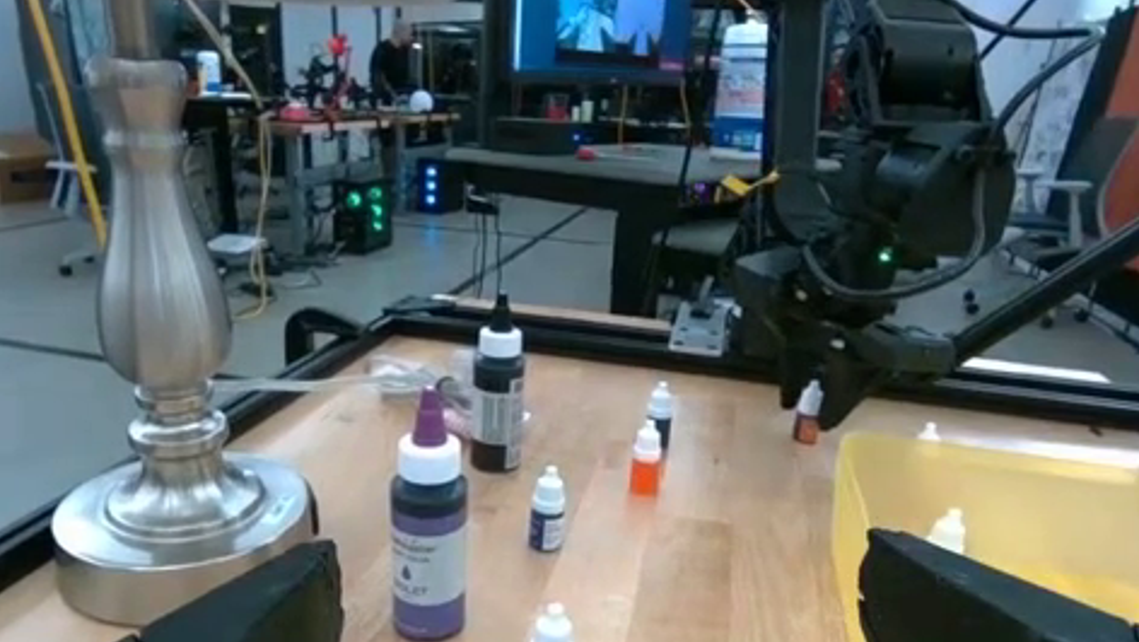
length (the purple bottle)	11 cm.
